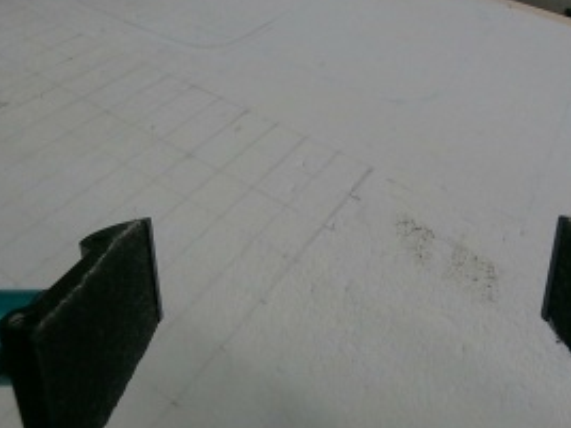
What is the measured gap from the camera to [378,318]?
17.4 cm

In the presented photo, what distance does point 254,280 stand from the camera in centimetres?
18.3

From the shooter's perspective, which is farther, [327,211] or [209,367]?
[327,211]

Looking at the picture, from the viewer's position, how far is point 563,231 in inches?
3.52

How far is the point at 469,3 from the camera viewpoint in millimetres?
389

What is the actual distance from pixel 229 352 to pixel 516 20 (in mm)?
359

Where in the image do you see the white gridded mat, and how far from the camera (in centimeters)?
[299, 96], 27.5 centimeters

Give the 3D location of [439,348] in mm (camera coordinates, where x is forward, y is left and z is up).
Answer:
(166, -57, -49)

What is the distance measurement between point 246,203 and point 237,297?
0.05 m

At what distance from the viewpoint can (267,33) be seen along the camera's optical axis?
1.079 ft

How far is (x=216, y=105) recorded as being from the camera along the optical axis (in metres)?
0.26

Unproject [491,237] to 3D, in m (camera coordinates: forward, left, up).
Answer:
(0.205, -0.093, -0.011)

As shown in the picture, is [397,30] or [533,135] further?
[397,30]

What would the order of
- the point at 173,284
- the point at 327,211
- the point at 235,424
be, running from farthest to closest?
the point at 327,211 > the point at 173,284 > the point at 235,424

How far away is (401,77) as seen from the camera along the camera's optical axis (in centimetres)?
29.7

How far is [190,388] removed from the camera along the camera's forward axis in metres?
0.15

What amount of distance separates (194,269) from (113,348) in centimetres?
10.6

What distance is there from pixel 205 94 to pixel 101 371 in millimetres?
217
